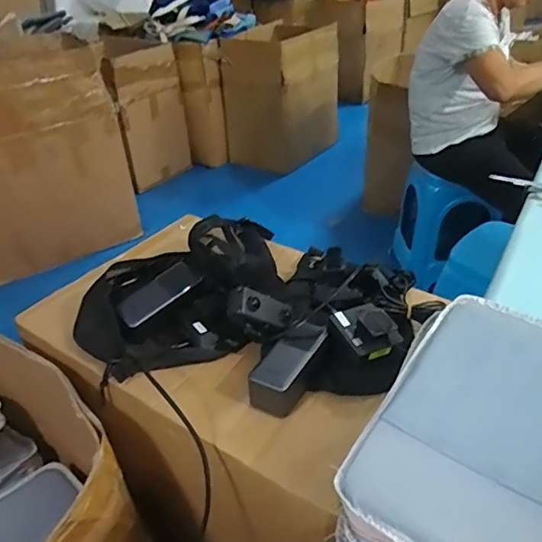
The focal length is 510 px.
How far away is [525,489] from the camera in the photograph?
1.332 feet

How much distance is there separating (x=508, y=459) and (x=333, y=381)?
0.253 metres

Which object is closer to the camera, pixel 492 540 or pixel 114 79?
pixel 492 540

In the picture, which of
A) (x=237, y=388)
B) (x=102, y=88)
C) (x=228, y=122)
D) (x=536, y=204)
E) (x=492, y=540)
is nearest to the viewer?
(x=492, y=540)

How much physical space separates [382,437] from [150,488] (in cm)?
48.5

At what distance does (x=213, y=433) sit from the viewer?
23.50 inches

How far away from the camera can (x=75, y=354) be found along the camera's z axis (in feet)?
2.433

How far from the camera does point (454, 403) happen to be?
0.469 meters

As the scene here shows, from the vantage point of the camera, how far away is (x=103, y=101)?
1.978 meters

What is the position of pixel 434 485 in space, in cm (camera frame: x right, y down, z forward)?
(13.5, 17.6, 42.2)

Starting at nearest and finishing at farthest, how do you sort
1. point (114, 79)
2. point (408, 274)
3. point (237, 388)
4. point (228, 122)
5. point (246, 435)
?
point (246, 435) < point (237, 388) < point (408, 274) < point (114, 79) < point (228, 122)

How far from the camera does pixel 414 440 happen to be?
44.8 cm

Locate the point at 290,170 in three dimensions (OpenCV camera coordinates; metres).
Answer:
(0.111, -0.573, 2.922)

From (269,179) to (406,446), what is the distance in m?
2.536

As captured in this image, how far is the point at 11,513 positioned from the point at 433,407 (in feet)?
2.178

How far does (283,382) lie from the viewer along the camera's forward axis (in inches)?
23.89

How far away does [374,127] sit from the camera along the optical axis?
2.201m

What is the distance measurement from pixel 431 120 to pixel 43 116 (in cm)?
138.9

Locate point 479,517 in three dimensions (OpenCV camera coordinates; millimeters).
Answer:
(162, 192, 399)

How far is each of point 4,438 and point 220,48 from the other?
2.170m

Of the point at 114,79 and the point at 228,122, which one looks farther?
the point at 228,122

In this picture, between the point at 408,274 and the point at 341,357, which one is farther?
the point at 408,274

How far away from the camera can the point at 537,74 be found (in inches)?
52.84
